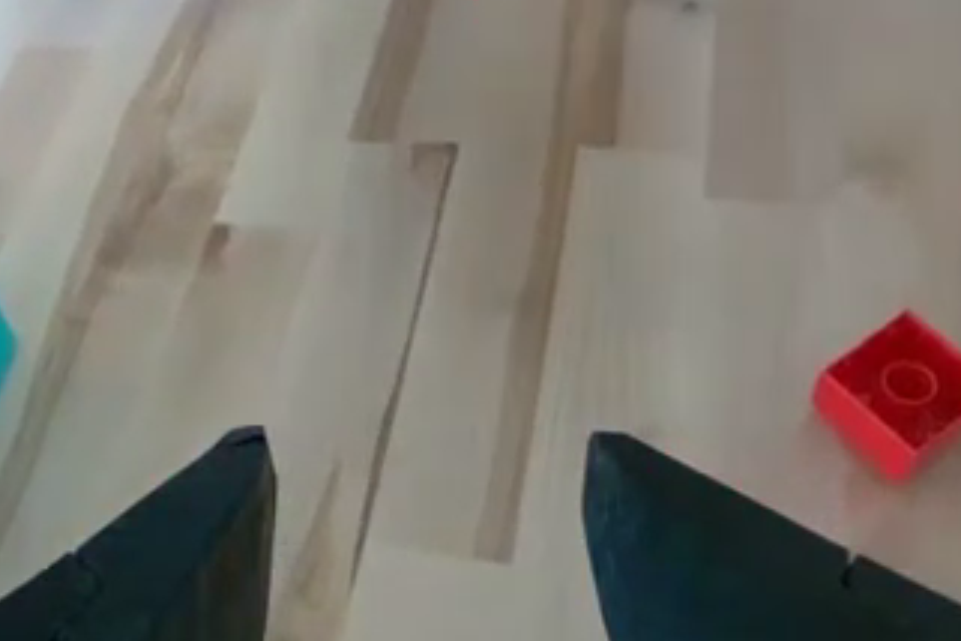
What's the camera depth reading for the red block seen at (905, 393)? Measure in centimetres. 26.2 cm
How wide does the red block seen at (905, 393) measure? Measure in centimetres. 3.7 cm
